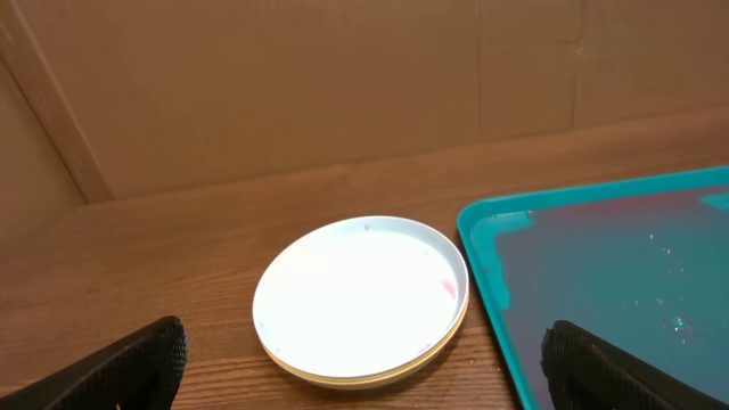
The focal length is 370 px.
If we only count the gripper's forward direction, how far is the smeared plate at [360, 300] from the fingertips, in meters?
0.190 m
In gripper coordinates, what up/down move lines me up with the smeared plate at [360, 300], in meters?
Down 0.149 m
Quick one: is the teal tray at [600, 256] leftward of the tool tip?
No
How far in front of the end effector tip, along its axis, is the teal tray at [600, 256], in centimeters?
21.0 cm
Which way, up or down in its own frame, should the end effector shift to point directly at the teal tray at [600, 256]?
Down
